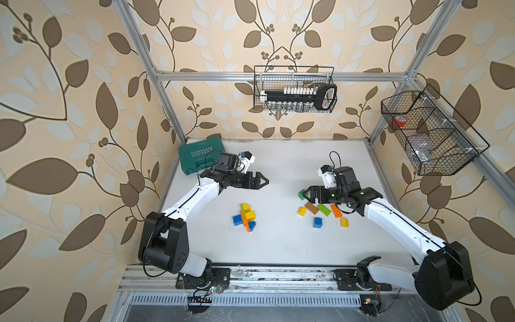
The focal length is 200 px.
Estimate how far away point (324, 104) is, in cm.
86.0
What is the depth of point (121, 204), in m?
0.754
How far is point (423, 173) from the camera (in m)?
0.870
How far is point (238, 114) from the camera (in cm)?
112.2
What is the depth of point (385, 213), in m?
0.524
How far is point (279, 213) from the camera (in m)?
0.923
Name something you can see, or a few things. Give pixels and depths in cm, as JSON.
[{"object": "yellow lego brick on assembly", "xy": [250, 215], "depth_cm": 89.6}, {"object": "orange lego brick", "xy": [246, 222], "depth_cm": 87.4}, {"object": "small blue lego brick", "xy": [238, 220], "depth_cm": 88.2}, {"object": "green plastic tool case", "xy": [195, 157], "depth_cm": 108.9}, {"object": "red object in basket", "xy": [400, 120], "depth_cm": 88.7}, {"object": "clear plastic bag in basket", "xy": [423, 150], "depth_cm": 74.5}]
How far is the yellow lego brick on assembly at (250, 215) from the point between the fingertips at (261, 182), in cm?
17.7
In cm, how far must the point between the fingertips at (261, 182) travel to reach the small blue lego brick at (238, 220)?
20.9
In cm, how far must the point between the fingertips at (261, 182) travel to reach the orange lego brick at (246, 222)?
19.8
